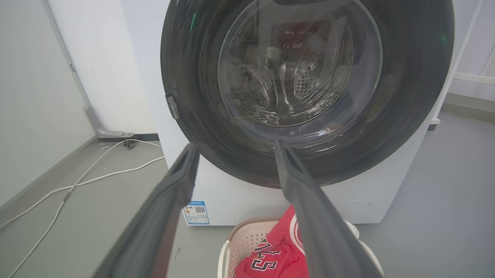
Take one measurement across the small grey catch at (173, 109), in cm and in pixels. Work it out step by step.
Physical size ≈ 5.0 cm
Edges: (169, 94), (177, 120)
Size in pixels = √((177 - 169)² + (120 - 94)²) = 27 px
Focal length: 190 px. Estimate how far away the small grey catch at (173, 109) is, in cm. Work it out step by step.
Depth = focal length · physical size / size in pixels = 190 · 5.0 / 27 = 35.2 cm
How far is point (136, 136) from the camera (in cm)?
114.6
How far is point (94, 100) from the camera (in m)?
1.039
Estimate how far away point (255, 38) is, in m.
0.355
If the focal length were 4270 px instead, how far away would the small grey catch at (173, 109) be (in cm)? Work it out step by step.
Depth = focal length · physical size / size in pixels = 4270 · 5.0 / 27 = 790.7 cm
